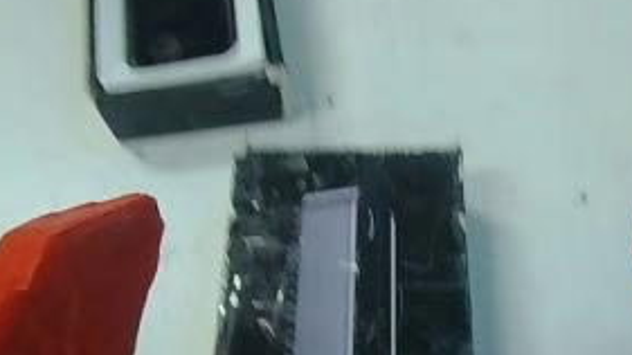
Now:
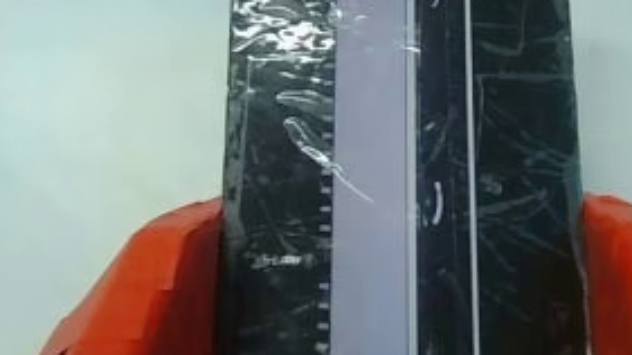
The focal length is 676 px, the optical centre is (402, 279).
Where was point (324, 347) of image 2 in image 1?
out of view
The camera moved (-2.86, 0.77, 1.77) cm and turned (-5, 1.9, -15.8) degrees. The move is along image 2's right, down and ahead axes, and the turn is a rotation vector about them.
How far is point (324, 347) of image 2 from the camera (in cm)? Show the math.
Match in image 1: out of view, so can't triangulate
Estimated depth ~ 10.7 cm
